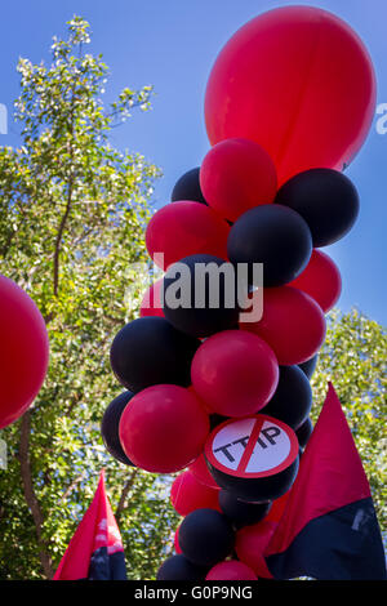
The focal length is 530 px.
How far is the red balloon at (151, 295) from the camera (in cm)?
262.1
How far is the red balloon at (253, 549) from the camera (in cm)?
275.1
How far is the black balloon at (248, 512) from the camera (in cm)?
279.3
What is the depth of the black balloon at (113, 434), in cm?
244.5
